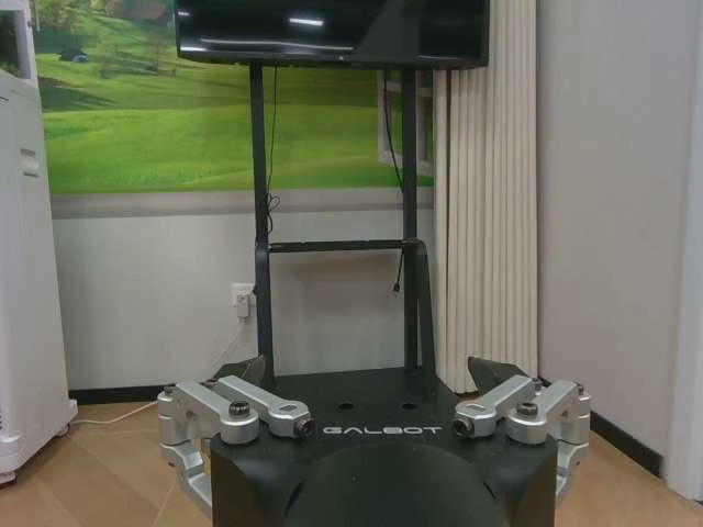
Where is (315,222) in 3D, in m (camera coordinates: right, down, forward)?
(-0.111, -0.168, 1.611)

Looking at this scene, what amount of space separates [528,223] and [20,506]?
170.2 centimetres

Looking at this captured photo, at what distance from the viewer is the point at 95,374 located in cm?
158.8

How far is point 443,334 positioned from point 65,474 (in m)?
1.23

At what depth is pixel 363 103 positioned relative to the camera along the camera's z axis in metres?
1.57

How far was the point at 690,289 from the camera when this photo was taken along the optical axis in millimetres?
986

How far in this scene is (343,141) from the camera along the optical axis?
158.4cm

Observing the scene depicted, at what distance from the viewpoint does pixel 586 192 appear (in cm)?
133.3

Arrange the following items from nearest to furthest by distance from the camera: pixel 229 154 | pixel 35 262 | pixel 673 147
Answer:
pixel 673 147 → pixel 35 262 → pixel 229 154

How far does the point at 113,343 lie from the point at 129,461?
51.3 cm

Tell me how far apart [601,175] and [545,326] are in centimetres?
58.9

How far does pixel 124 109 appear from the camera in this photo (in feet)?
4.88

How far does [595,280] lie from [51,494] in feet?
5.32

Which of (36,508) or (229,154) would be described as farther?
(229,154)

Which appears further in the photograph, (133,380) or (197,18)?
(133,380)

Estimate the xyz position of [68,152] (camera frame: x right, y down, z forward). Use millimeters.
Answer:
(-963, -402, 1486)

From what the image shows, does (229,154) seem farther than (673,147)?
Yes

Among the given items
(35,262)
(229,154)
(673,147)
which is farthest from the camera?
(229,154)

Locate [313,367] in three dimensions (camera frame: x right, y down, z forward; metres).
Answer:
(-0.124, 0.389, 1.673)

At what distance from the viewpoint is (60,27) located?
56.58 inches

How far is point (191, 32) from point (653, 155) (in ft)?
4.27

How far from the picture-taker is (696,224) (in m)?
0.96

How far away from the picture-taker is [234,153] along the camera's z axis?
1.55 m
